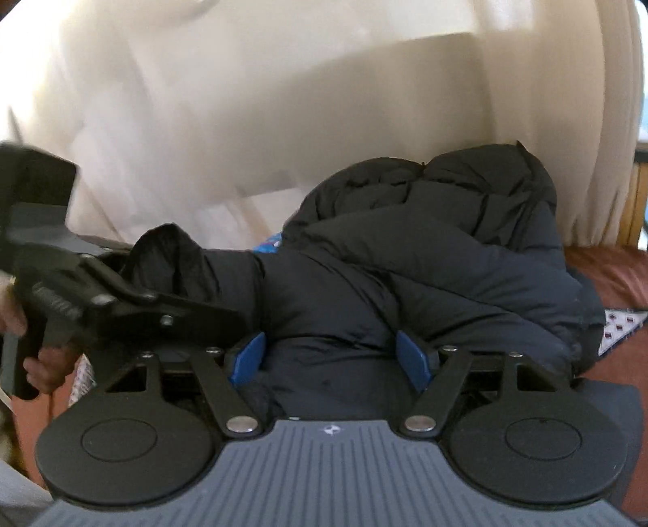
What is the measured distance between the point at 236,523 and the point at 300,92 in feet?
1.61

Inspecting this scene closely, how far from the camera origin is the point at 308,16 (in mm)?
331

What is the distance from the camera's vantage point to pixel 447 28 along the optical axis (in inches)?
11.06

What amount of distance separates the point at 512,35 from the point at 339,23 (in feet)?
0.77

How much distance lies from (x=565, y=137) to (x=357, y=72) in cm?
30.4

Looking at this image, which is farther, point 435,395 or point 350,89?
point 350,89

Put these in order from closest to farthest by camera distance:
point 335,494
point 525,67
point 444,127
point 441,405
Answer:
point 335,494
point 441,405
point 525,67
point 444,127

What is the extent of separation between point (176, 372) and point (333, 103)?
0.44 m

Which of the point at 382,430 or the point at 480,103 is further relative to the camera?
the point at 480,103

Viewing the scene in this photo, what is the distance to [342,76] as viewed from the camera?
38.0 centimetres

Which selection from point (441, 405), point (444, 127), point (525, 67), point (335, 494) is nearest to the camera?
point (335, 494)

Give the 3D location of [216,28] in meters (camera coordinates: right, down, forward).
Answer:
(-0.176, -0.396, 0.375)

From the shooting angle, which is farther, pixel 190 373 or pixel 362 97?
pixel 362 97

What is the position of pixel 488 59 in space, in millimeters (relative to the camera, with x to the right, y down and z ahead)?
(213, -265, 284)

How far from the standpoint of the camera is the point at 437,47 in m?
0.30

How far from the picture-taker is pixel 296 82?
0.41 meters

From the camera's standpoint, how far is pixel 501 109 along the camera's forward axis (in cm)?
32.0

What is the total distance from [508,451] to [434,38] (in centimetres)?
43.2

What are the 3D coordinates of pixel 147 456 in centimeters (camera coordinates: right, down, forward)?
(-3.3, 3.6, 4.2)

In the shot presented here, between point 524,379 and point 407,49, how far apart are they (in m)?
0.41

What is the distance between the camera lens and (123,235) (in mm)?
895

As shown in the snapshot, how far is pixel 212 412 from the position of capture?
0.06 m

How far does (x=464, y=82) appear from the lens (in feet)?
1.05
